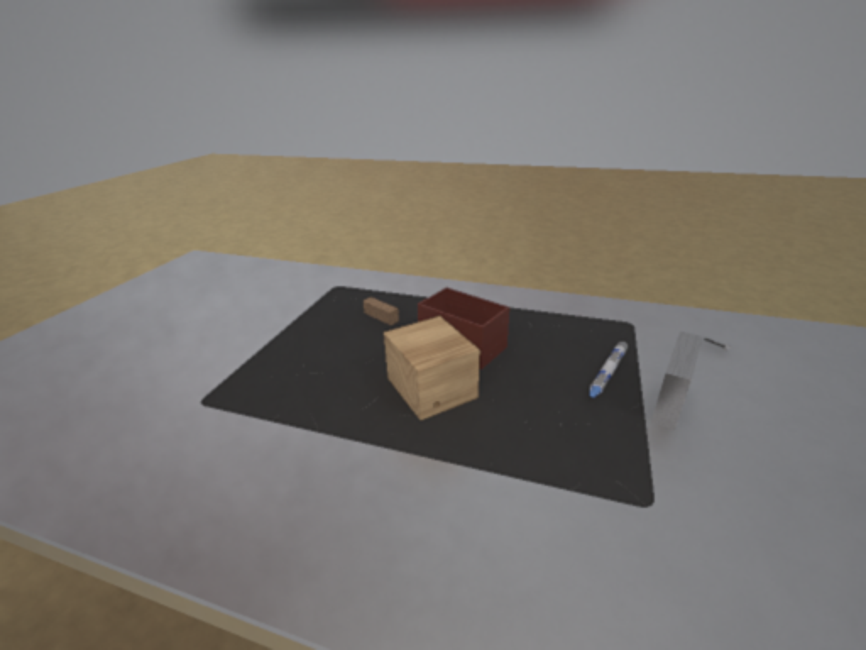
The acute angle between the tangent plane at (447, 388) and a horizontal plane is 90 deg.
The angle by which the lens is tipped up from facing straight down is 60 deg.
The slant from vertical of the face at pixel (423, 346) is 90 deg.
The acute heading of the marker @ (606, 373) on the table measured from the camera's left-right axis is 55 deg.
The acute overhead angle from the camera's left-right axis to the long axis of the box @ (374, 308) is 41 deg.
